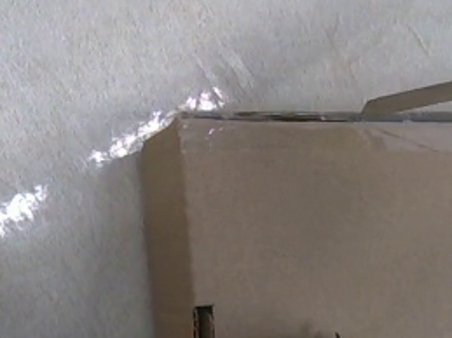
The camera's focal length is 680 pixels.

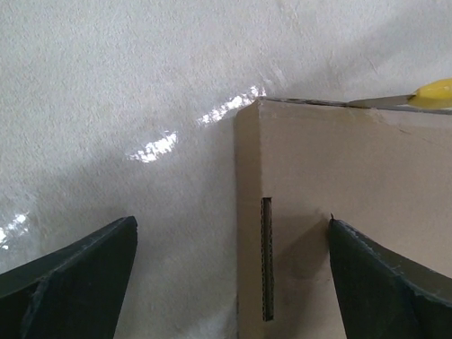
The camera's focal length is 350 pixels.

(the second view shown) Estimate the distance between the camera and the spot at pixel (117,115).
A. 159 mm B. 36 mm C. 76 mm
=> A
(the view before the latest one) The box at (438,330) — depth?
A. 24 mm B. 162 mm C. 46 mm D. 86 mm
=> B
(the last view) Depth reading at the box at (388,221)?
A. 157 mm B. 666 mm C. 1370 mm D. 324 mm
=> A
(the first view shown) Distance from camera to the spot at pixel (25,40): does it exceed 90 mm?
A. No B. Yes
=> B
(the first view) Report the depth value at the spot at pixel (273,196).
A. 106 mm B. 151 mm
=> B
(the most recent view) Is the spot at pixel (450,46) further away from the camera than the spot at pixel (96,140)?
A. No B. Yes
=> B
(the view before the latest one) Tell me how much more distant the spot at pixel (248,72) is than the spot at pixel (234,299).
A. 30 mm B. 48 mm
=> B
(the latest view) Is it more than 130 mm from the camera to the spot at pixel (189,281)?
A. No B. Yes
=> B
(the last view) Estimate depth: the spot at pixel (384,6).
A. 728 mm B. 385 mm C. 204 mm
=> C
